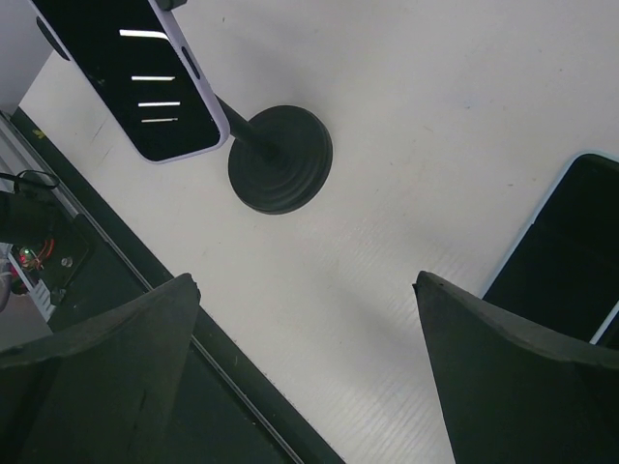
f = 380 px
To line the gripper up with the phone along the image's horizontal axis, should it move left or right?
Left.
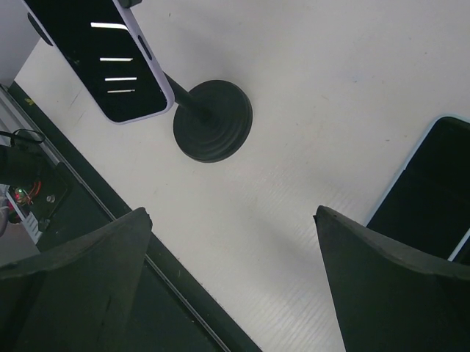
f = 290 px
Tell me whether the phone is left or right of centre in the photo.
Left.
